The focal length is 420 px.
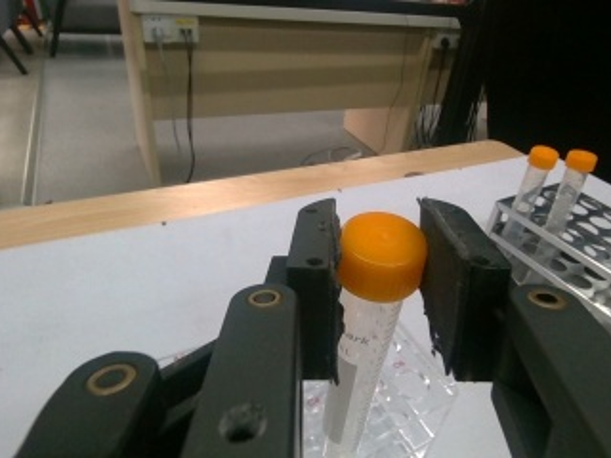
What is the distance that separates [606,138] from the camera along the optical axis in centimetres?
112.6

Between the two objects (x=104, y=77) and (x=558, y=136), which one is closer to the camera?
(x=558, y=136)

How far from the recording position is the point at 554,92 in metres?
1.256

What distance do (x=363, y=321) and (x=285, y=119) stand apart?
2.547m

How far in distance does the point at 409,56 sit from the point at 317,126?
85.2 cm

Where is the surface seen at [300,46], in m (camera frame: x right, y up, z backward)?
(-0.015, 0.681, -1.550)

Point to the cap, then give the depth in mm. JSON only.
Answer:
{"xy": [382, 254], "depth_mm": 90}

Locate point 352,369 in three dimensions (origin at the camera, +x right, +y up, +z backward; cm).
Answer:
(1.3, -3.7, -10.9)

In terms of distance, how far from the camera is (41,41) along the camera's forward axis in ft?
11.647

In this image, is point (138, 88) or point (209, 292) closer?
point (209, 292)

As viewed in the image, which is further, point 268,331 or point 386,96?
point 386,96

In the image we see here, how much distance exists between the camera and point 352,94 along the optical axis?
5.691ft

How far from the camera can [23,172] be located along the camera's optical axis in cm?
183.4

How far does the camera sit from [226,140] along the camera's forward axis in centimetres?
222.4

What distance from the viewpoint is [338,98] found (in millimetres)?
1723

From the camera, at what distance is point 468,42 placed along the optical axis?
1436mm

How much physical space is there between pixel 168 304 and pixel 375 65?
1.605 metres

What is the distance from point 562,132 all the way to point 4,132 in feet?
8.082
